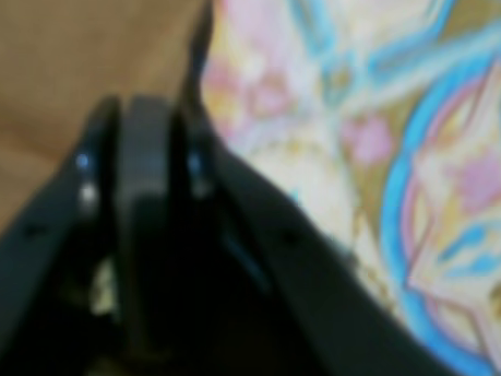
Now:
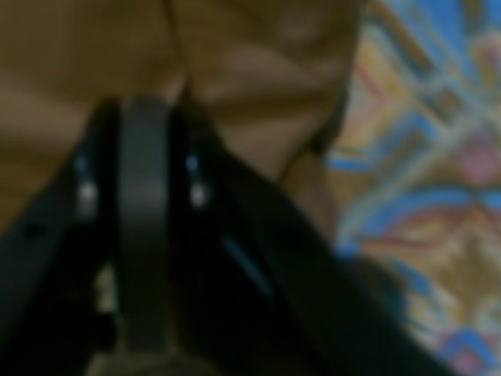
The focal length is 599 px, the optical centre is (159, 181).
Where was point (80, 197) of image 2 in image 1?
on the gripper
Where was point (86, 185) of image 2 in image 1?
on the gripper
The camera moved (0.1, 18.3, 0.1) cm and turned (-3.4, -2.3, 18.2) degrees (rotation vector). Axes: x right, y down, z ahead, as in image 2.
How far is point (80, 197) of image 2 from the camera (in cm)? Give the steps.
In image 1: it moves with the camera, so can't triangulate
Estimated depth: about 8.8 cm
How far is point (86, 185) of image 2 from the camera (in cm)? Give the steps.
In image 1: it moves with the camera, so can't triangulate
Estimated depth: about 9.0 cm
